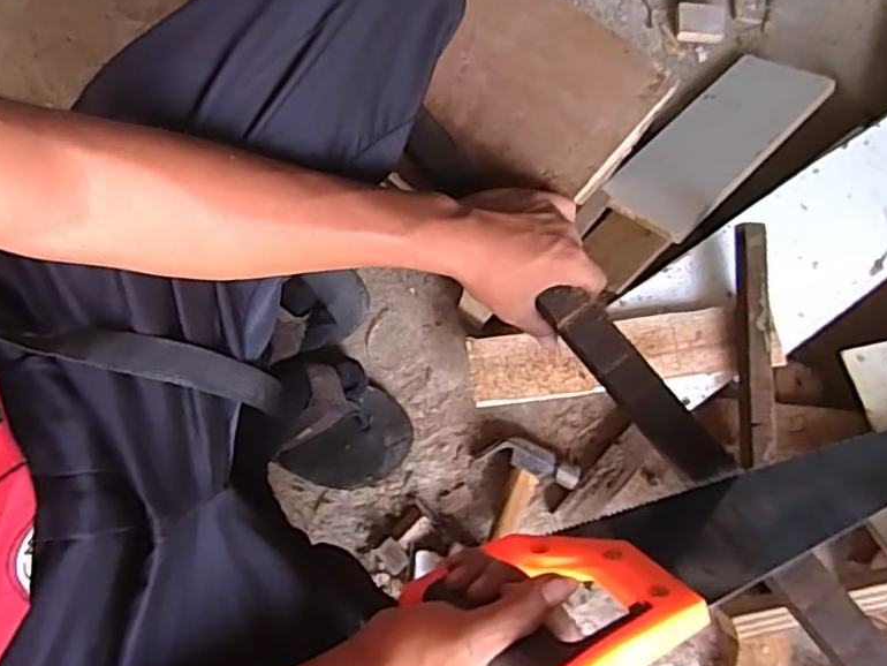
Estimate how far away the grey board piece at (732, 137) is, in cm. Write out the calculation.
Endpoints: (634, 221), (792, 67)
Physical span ≈ 23.7 cm
Span in the image = sqrt((792 - 634)^2 + (221 - 67)^2) = 221 px
Focal length ≈ 690 px
Depth = focal length * physical span / span in the image = 690 * 23.7 / 221 = 74.0 cm
